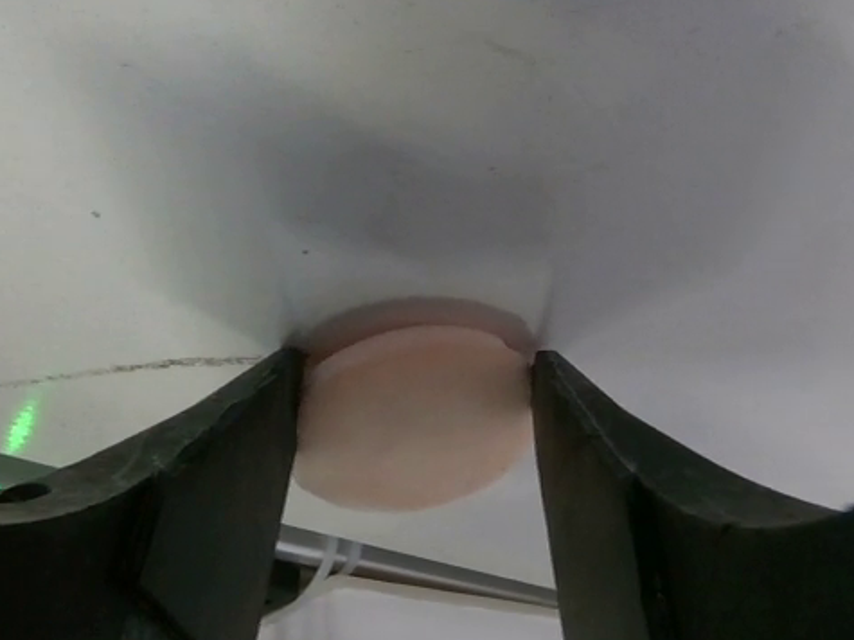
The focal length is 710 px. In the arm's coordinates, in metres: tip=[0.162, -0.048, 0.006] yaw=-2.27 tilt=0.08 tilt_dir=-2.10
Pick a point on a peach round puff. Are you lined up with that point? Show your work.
Peach round puff: at (410, 443)
Where the gripper would land: (414, 364)
Gap right in the image ≈ -0.002 m
Gap up in the image ≈ -0.011 m
Image right, in the arm's axes = (cos(yaw), sin(yaw)) = (cos(-2.27), sin(-2.27)) = (-0.644, -0.765)
Image up, in the arm's axes = (-sin(yaw), cos(yaw)) = (0.765, -0.644)
Move = gap right × image right + gap up × image up = -0.002 × (-0.644, -0.765) + (-0.011) × (0.765, -0.644) = (-0.007, 0.009) m
New position = tip + move = (0.162, -0.048) + (-0.007, 0.009) = (0.155, -0.039) m
Distance to move = √((-0.007)² + 0.009²) = 0.011 m
Lined up (within 0.02 m)? 0.011 < 0.02, so yes
